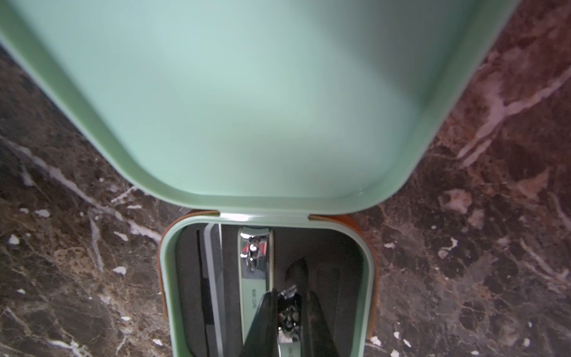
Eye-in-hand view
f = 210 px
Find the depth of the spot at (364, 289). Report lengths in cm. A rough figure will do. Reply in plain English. From the lens, the spot at (364, 289) is about 10 cm away.
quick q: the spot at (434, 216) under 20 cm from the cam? Yep.
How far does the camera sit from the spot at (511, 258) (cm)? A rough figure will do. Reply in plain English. The spot at (511, 258) is at a depth of 11 cm.
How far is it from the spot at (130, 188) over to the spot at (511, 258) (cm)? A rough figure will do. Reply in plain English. In the real scene, the spot at (130, 188) and the spot at (511, 258) are separated by 22 cm, point to point.
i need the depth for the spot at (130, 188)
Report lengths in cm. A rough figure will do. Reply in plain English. In this image, the depth of the spot at (130, 188) is roughly 12 cm.
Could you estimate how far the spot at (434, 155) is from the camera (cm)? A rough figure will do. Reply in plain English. The spot at (434, 155) lies at roughly 10 cm from the camera.
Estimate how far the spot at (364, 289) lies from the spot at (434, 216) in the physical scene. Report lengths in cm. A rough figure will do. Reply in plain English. distance from the spot at (434, 216) to the spot at (364, 289) is roughly 5 cm
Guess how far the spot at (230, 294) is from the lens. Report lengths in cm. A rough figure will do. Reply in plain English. In this image, the depth of the spot at (230, 294) is roughly 11 cm.
